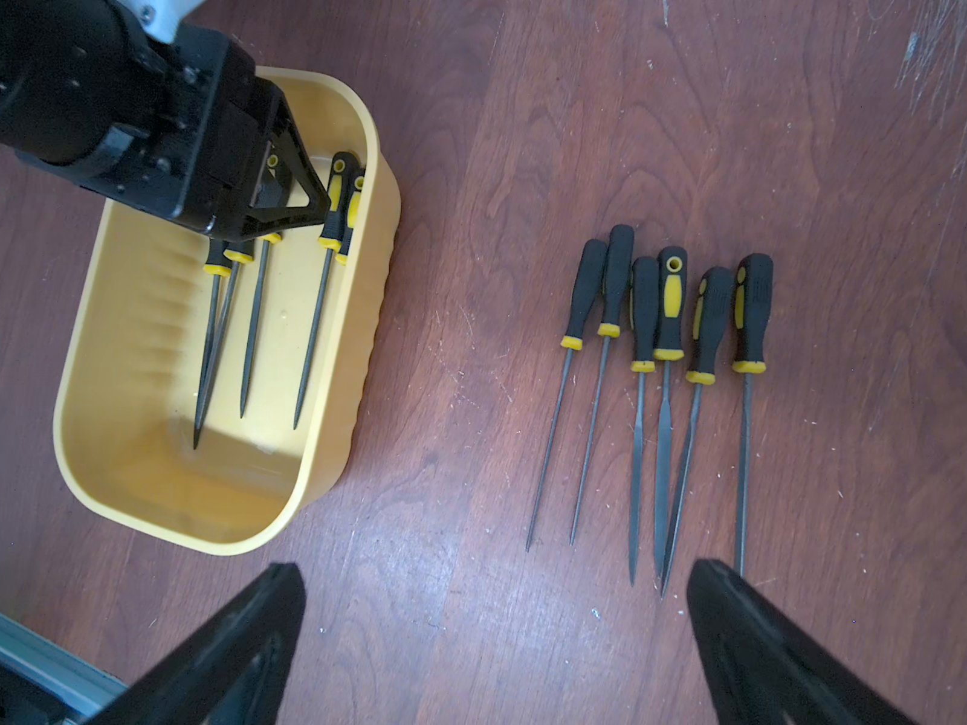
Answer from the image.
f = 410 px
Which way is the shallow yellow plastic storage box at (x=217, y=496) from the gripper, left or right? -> Left.
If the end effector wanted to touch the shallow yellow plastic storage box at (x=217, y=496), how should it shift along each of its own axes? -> 17.5 centimetres left; 9.6 centimetres down; 12.5 centimetres forward.
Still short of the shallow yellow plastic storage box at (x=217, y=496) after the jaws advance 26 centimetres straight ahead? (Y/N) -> N.
